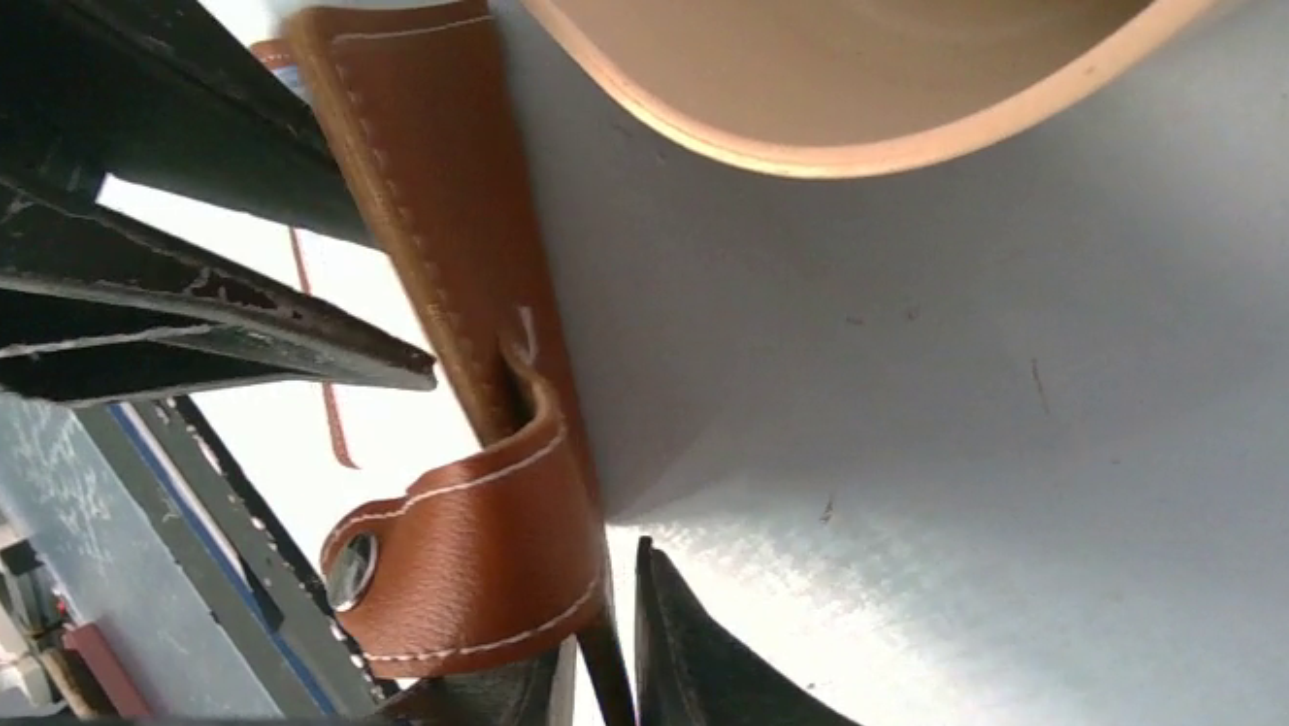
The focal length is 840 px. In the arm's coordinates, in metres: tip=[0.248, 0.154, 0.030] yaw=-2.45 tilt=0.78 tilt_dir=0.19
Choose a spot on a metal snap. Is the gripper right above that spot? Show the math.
Metal snap: pixel (358, 558)
Spot straight below the gripper: (682, 506)
Gap right in the picture ≈ -0.002 m
Gap up in the picture ≈ 0.028 m (measured parallel to the ground, though from here the point appears below the landing spot)
Picture right, in the arm's axes = (cos(yaw), sin(yaw)) = (cos(-2.45), sin(-2.45)) = (-0.770, -0.638)
Picture up, in the arm's axes = (-sin(yaw), cos(yaw)) = (0.638, -0.770)
Move = gap right × picture right + gap up × picture up = -0.002 × (-0.770, -0.638) + 0.028 × (0.638, -0.770) = (0.019, -0.020) m
New position = tip + move = (0.248, 0.154) + (0.019, -0.020) = (0.267, 0.134) m
Length of the move = √(0.019² + (-0.020)²) = 0.028 m
Lined up (within 0.02 m)? 0.028 ≥ 0.02, so no
